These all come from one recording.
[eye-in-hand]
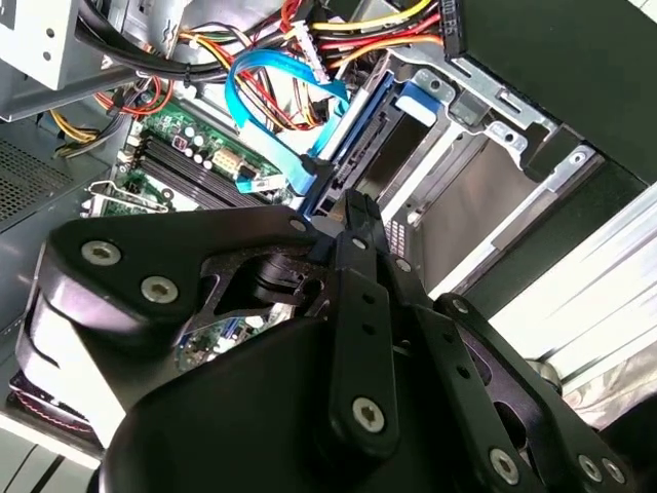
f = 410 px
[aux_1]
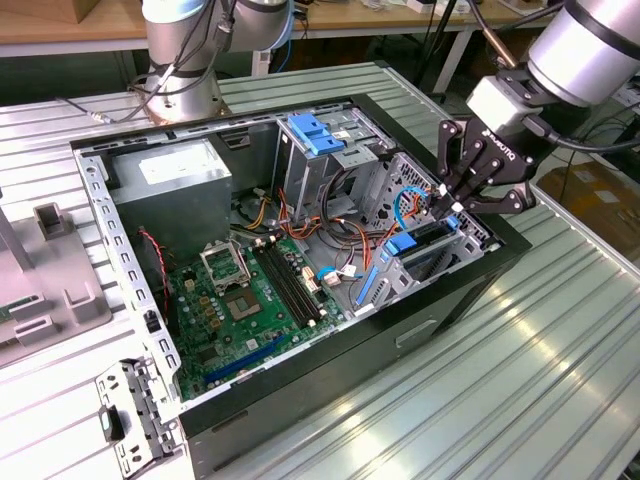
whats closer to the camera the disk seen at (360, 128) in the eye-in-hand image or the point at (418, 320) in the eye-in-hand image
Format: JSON {"answer": "point at (418, 320) in the eye-in-hand image"}
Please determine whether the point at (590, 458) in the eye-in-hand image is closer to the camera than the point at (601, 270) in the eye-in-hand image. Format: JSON {"answer": true}
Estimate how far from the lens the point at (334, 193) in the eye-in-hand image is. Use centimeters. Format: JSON {"answer_cm": 18.9}
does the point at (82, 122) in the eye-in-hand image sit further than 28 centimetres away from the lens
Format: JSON {"answer": true}
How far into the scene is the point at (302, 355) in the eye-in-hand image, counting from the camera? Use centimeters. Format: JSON {"answer_cm": 8.0}
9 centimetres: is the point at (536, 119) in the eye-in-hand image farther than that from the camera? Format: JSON {"answer": true}
